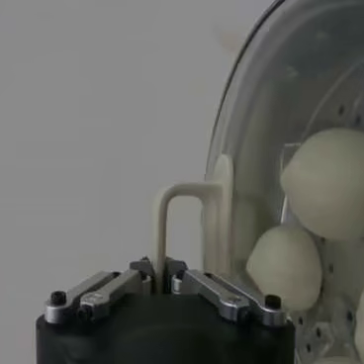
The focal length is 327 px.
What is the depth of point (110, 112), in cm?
56.7
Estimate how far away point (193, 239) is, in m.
0.556
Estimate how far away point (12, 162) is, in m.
0.557
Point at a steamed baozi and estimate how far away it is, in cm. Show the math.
Position in the image: (336, 182)
Edges: (334, 128), (334, 239)
Apparent size = 239 - 128 = 111 px
Actual size ≈ 7.7 cm
Depth = focal length * actual size / apparent size = 327 * 7.7 / 111 = 22.7 cm
